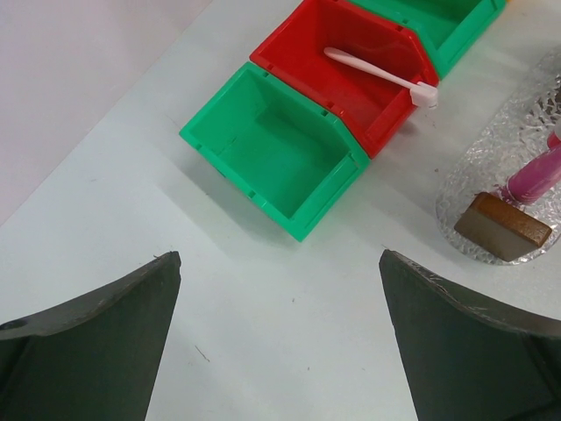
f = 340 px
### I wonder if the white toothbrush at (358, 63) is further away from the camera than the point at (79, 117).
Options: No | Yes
No

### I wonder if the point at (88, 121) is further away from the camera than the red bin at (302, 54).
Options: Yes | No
Yes

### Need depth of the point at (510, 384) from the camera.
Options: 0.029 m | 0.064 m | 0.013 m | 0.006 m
0.064 m

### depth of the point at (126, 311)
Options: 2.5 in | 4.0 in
4.0 in

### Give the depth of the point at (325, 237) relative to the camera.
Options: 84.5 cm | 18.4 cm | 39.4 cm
39.4 cm

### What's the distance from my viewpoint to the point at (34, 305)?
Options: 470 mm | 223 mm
470 mm

